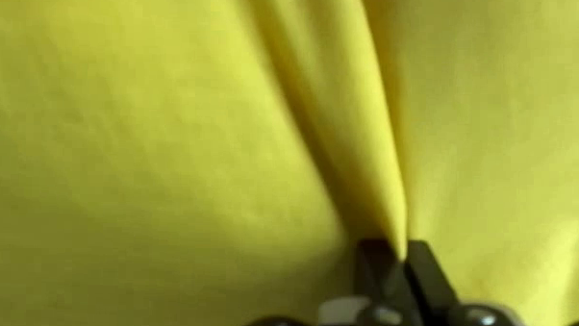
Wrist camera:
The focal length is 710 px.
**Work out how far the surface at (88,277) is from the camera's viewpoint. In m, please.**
0.176 meters

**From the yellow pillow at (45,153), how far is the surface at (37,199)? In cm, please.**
1.4 centimeters

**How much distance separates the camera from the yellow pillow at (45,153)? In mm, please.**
156 millimeters

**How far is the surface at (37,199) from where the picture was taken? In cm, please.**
16.4 centimeters

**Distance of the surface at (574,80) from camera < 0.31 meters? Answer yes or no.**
yes

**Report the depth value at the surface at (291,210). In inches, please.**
6.3 inches

